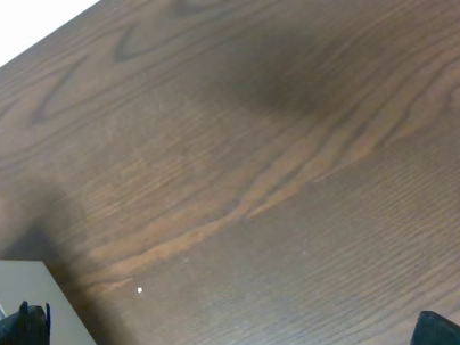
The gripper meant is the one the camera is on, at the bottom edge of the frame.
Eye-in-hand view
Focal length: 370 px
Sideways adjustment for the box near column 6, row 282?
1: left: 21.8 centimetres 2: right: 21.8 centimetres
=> 1
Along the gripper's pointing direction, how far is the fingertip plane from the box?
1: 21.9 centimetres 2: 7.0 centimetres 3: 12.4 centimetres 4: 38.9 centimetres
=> 1
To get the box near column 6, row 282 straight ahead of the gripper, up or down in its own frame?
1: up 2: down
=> 2
